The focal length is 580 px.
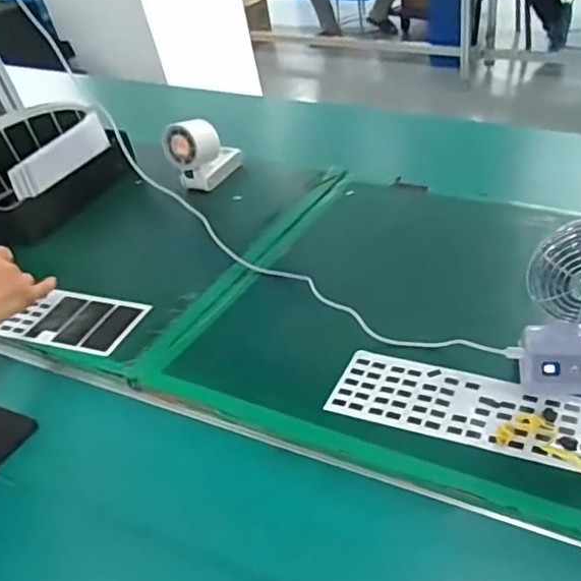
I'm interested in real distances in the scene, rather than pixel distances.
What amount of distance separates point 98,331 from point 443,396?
41.7 cm

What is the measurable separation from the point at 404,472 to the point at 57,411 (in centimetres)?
37.6

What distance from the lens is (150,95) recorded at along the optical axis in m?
2.45

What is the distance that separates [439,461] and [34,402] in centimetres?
43.8

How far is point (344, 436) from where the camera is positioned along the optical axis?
21.11 inches

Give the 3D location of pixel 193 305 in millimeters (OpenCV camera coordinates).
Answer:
(-109, 25, 737)

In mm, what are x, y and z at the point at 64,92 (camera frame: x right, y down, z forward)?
(-609, -529, 1938)

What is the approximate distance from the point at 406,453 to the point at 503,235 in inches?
17.09

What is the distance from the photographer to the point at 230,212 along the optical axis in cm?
101.4

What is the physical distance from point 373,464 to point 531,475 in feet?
0.46

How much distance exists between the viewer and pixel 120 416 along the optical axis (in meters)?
0.62

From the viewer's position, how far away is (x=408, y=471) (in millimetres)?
489

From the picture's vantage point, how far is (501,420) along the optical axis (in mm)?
510

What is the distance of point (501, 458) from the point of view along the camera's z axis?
475mm

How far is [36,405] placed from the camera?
2.169 feet

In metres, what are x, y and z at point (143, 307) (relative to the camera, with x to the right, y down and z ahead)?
(-0.168, 0.029, 0.750)

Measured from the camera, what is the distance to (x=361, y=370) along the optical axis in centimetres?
60.0
